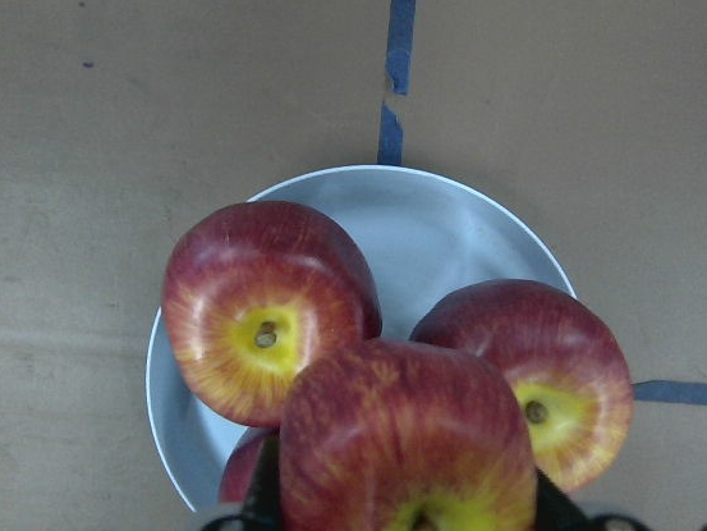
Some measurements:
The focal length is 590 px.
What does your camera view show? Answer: Several red and yellow apples are in and above a round, pale bowl or plate on a brownish surface marked with strips of blue tape.
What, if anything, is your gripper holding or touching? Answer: A red and yellow apple.
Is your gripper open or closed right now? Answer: It is partly open, with its fingers apart on either side of an object.
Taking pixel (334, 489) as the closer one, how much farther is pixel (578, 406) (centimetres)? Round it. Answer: 8 centimeters
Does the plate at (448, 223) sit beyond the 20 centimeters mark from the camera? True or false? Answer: True
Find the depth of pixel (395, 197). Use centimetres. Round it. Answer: 24 centimeters
